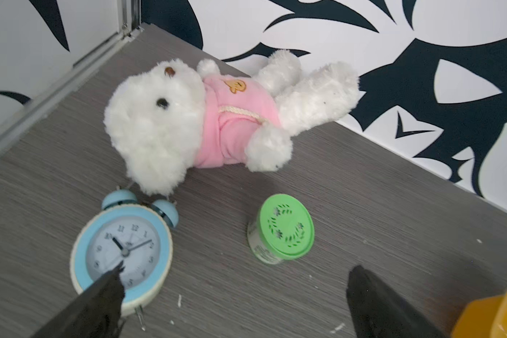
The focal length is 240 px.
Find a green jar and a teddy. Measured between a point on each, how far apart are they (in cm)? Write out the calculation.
Green jar: pixel (283, 235), depth: about 27.1 cm
Teddy: pixel (180, 118), depth: about 25.1 cm
Offset across the image: about 16.3 cm
Depth offset = 27.1 - 25.1 = 2.0 cm
Straight-line distance = sqrt(offset across the image^2 + depth offset^2) = sqrt(16.3^2 + 2.0^2) = 16.4 cm
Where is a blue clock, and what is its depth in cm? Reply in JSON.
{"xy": [123, 250], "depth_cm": 20.3}
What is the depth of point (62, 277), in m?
0.23
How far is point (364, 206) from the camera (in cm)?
40.0
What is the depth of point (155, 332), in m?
0.23
